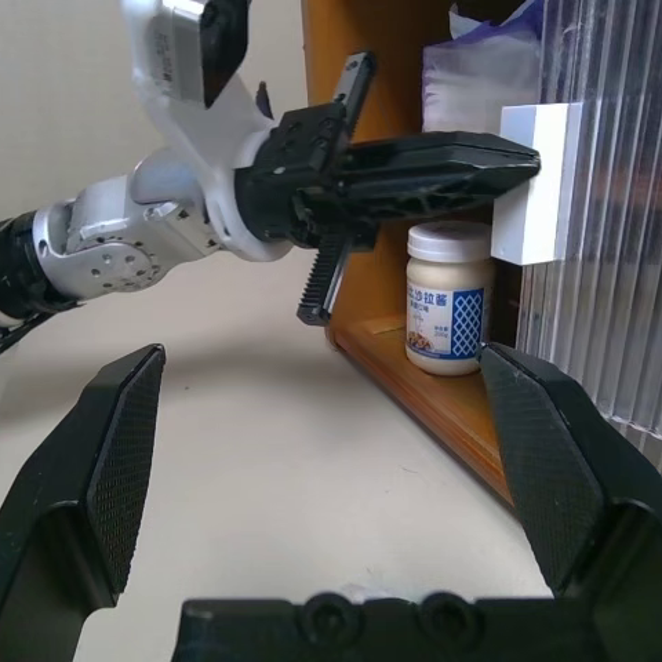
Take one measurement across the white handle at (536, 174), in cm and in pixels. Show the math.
Real span ≈ 5.4 cm
Edge pixels: (529, 263), (542, 104)
Span in pixels = sqrt((542 - 529)^2 + (263 - 104)^2) = 160 px
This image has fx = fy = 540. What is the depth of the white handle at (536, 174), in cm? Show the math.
Distance from the camera = focal length * real span / span in pixels = 540 * 5.4 / 160 = 18.2 cm
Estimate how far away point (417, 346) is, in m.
0.34
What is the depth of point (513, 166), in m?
0.18
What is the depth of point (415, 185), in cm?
19.6
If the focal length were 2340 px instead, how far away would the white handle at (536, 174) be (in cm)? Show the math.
Distance from the camera = focal length * real span / span in pixels = 2340 * 5.4 / 160 = 79.0 cm
